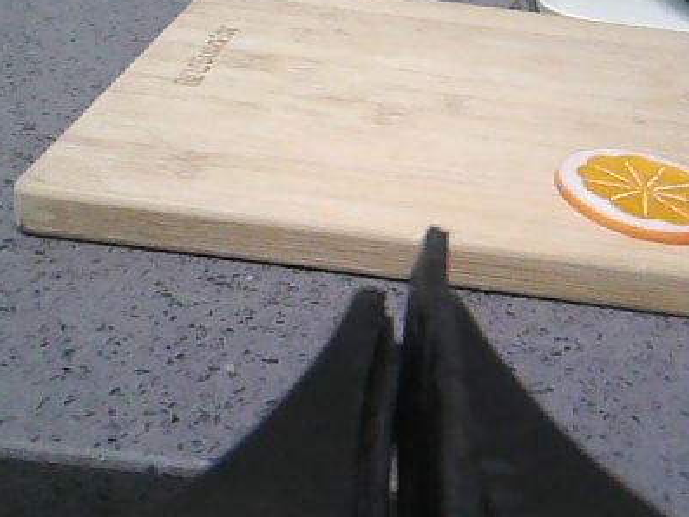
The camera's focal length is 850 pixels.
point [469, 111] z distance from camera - 32.8 cm.
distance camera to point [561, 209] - 27.0 cm.
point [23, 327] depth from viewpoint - 23.2 cm.
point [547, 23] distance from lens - 43.2 cm.
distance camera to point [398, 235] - 25.2 cm.
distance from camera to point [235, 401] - 21.3 cm.
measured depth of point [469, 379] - 9.3 cm.
